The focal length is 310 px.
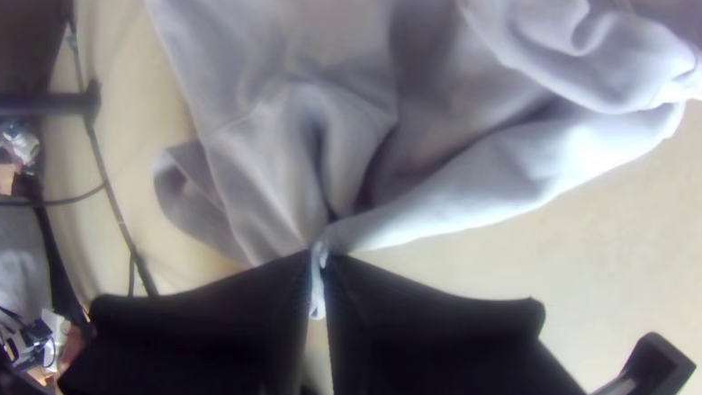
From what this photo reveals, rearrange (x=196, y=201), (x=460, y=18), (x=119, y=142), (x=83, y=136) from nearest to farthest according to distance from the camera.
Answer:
(x=460, y=18) < (x=196, y=201) < (x=119, y=142) < (x=83, y=136)

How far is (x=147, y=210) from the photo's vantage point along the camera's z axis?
22.1 cm

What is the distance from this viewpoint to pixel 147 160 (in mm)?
211

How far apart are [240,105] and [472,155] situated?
0.389ft

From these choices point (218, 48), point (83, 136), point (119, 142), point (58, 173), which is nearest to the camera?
point (218, 48)

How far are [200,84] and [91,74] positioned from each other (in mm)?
239

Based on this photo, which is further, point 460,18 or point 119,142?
point 119,142

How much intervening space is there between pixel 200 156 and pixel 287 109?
0.246 feet

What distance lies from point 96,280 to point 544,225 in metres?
0.497

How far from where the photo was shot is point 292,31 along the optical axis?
138 mm

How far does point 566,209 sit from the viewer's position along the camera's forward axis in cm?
11.2

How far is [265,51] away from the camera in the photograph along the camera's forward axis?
14.6cm

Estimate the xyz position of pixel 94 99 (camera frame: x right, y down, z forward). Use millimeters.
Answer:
(-277, -103, 238)

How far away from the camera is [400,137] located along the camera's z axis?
0.421 feet

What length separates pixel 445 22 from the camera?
0.114 meters

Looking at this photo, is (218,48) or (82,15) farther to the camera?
(82,15)

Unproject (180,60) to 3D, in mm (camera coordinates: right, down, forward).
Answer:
(-111, -89, 166)

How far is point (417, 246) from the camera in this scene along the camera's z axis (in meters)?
0.138

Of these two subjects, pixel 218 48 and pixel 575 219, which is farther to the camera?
pixel 218 48

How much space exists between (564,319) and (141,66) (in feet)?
1.119

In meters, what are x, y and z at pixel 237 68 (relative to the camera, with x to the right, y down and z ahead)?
(-0.063, -0.072, 0.154)

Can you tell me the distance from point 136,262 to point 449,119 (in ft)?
0.968

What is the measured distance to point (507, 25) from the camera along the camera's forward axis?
104 millimetres
